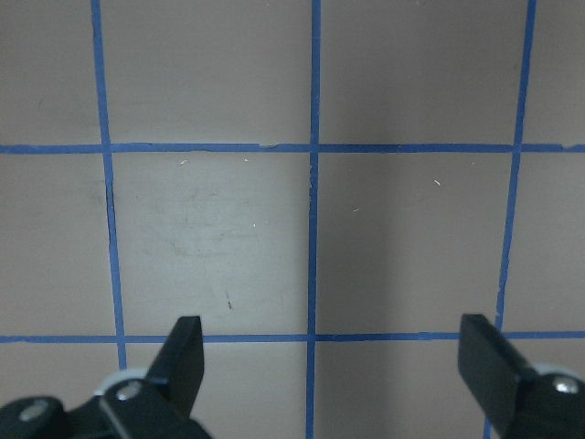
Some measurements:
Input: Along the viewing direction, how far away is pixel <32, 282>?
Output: 51.8 cm.
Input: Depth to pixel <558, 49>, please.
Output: 48.3 cm.
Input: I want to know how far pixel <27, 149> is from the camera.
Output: 48.8 cm.
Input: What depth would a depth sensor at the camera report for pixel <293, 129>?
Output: 49.2 cm.
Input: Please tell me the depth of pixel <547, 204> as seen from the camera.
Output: 51.8 cm.
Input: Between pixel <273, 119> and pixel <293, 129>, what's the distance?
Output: 2.6 cm.
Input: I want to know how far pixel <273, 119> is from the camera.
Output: 49.0 cm.
